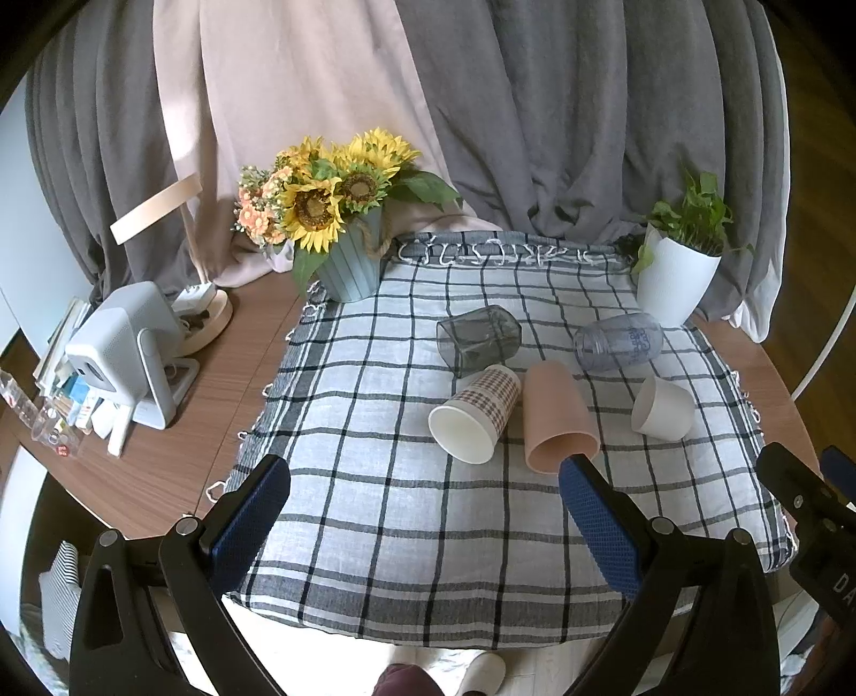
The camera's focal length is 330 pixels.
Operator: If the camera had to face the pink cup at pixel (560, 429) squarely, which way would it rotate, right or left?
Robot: right
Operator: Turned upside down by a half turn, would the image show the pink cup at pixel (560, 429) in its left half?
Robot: yes
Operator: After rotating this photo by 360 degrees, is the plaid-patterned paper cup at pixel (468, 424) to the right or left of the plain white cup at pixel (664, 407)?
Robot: left
